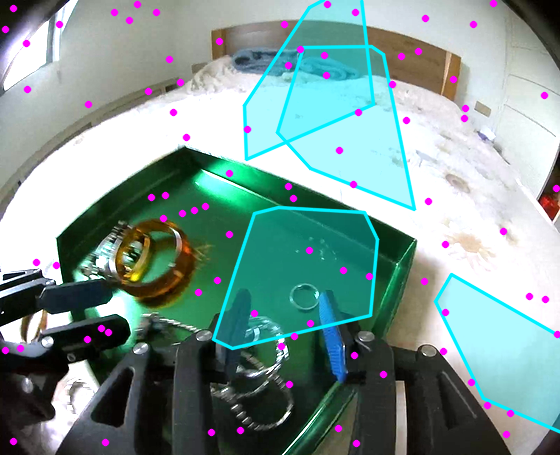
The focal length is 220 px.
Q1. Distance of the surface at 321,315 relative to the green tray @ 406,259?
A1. approximately 8.5 cm

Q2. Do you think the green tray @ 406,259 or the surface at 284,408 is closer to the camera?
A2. the surface at 284,408

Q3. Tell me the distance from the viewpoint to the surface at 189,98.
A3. approximately 76.7 cm

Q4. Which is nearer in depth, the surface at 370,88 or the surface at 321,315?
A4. the surface at 321,315

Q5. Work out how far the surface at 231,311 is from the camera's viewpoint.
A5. approximately 9.3 cm

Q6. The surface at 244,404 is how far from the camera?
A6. approximately 9.8 cm

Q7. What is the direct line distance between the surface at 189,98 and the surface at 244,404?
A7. approximately 107.9 cm

